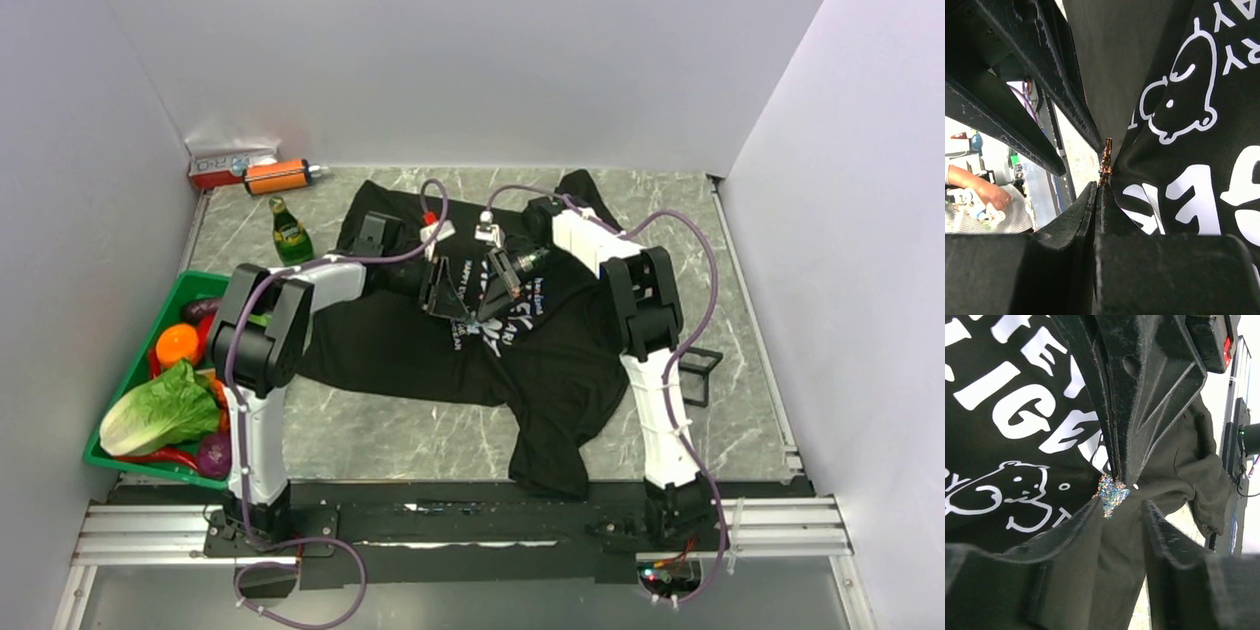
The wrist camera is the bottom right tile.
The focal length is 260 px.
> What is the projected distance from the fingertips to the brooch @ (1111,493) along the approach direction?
1.0 cm
